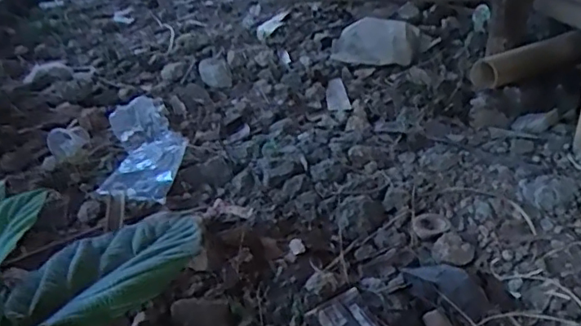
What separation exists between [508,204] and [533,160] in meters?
0.17

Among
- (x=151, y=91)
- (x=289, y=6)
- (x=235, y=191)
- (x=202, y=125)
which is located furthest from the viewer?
(x=289, y=6)

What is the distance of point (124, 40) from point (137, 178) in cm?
116.9

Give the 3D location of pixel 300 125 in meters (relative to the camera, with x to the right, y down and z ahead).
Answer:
(0.025, -0.093, 1.436)

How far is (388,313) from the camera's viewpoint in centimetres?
95.0

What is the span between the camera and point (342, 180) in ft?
4.04

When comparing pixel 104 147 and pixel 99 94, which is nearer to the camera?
pixel 104 147

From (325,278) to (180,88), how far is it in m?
0.88

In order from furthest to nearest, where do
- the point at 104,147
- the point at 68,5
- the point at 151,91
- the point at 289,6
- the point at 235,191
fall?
the point at 68,5 → the point at 289,6 → the point at 151,91 → the point at 104,147 → the point at 235,191

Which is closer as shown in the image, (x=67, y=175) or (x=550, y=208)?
(x=550, y=208)

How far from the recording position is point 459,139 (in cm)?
135.7

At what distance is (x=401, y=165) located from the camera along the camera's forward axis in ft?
4.20

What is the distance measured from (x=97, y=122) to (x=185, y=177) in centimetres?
38.6

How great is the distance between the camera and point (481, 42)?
175.9 cm

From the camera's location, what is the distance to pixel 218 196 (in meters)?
1.22

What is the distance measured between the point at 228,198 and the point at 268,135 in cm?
24.4

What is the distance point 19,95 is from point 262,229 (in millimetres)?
890

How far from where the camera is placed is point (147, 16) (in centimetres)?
252.5

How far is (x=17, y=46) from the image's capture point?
2138 millimetres

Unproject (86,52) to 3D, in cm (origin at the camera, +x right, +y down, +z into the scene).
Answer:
(-71.9, -39.0, 206.2)

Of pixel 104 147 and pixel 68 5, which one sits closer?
pixel 104 147

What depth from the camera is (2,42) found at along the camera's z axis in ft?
7.39

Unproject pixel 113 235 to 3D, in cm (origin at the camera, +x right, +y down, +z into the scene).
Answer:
(-18.2, 7.5, 60.0)
